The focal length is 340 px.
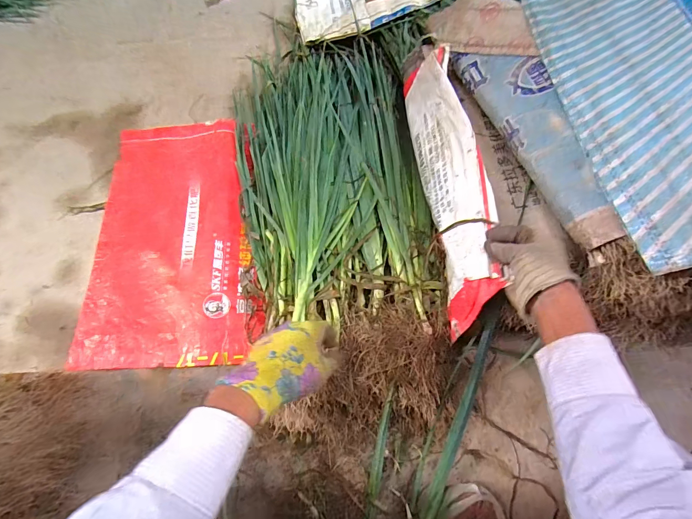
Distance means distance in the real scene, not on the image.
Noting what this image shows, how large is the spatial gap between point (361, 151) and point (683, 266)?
20.08 inches

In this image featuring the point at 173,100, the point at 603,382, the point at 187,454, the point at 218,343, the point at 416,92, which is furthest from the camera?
the point at 173,100

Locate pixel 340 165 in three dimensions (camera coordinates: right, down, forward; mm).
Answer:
(-11, -181, 661)

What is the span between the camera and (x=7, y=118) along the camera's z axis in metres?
0.827

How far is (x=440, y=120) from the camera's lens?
601 mm

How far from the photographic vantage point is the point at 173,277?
26.51 inches

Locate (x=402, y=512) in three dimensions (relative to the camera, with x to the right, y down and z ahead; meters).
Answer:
(0.090, 0.405, 0.548)

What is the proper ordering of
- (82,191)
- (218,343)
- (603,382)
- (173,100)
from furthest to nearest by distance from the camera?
(173,100) → (82,191) → (218,343) → (603,382)

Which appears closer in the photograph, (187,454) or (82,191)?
(187,454)

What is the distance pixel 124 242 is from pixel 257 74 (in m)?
0.514

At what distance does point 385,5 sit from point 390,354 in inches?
32.83

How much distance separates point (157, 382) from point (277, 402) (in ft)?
1.379

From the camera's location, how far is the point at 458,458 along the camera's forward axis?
58.2 cm

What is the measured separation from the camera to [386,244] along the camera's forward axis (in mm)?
622

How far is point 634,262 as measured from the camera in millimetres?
423

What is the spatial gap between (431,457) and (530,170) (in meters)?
0.489

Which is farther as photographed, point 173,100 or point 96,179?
point 173,100

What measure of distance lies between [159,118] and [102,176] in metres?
0.197

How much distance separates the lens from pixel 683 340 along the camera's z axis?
658 millimetres

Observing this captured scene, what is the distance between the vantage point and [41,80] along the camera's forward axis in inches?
34.09

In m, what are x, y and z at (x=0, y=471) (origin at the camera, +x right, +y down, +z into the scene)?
(-0.410, 0.252, 0.406)

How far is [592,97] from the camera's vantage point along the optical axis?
18.55 inches

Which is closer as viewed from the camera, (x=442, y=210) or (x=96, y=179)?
(x=442, y=210)
